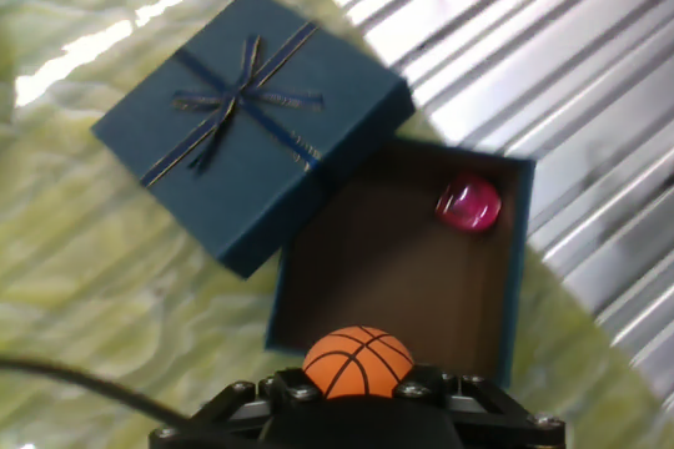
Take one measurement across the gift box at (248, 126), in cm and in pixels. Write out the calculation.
Actual size ~ 14.2 cm
Edge pixels: (166, 207), (338, 39)
Size in the image = sqrt((338 - 166)**2 + (207 - 39)**2) = 240 px
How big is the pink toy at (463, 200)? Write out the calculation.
Actual size ~ 4.0 cm
Edge pixels: (445, 191), (496, 217)
Size in the image = sqrt((496 - 445)**2 + (217 - 191)**2) = 57 px
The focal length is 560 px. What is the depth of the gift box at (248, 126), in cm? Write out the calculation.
Depth = focal length * actual size / size in the image = 560 * 14.2 / 240 = 33.1 cm
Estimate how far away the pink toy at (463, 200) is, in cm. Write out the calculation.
Depth = focal length * actual size / size in the image = 560 * 4.0 / 57 = 39.3 cm
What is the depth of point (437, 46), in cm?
42.5
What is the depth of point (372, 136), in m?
0.327
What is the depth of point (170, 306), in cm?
38.8
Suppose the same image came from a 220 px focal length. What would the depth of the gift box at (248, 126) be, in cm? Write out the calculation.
Depth = focal length * actual size / size in the image = 220 * 14.2 / 240 = 13.0 cm
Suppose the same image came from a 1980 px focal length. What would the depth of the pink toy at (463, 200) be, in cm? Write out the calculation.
Depth = focal length * actual size / size in the image = 1980 * 4.0 / 57 = 138.9 cm
